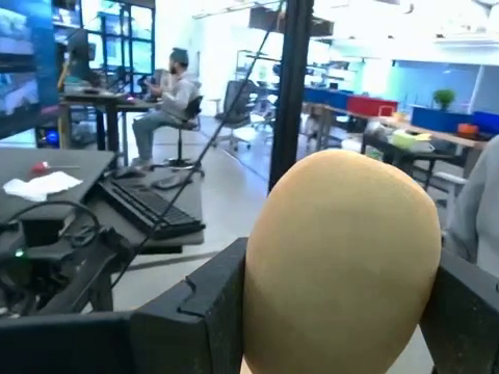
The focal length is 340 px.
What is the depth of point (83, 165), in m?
1.133
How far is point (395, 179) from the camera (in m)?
0.083
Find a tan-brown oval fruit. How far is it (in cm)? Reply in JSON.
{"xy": [345, 244], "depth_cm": 7.7}
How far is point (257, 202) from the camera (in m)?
3.367
